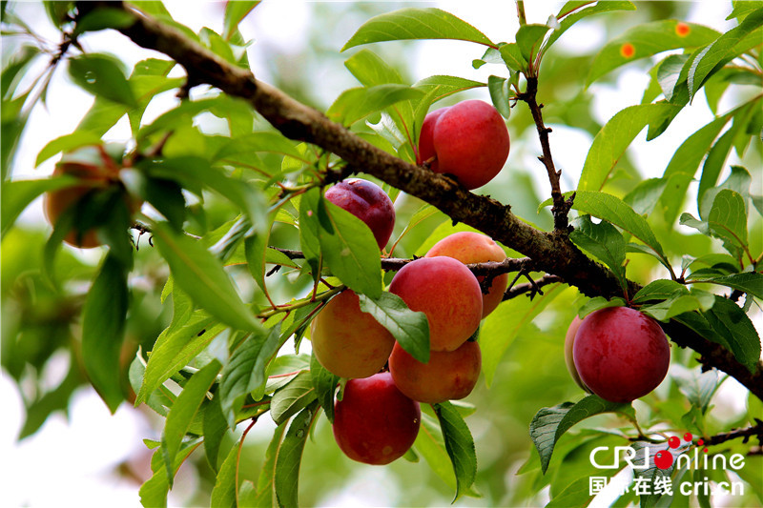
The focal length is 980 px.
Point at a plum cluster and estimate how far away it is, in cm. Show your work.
Pixel: (374, 347)
Endpoints: (370, 463), (441, 240)
Span in the image = √((441 - 370)² + (463 - 240)²) = 234 px
Actual span ≈ 12.7 cm
Depth = focal length · actual span / span in the image = 980 · 12.7 / 234 = 53.2 cm
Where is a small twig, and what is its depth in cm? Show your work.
Pixel: (547, 158)
Endpoints: (528, 76), (565, 231)
Span in the image = √((565 - 528)² + (231 - 76)²) = 159 px
Actual span ≈ 8.7 cm
Depth = focal length · actual span / span in the image = 980 · 8.7 / 159 = 53.6 cm
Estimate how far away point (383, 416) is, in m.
0.57
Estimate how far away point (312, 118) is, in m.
0.45
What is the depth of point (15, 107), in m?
0.44
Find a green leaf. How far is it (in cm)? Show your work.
Pixel: (105, 330)
Endpoints: (109, 408), (111, 254)
Span in the image = √((111 - 109)² + (408 - 254)²) = 154 px
Actual span ≈ 6.7 cm
Depth = focal length · actual span / span in the image = 980 · 6.7 / 154 = 42.6 cm
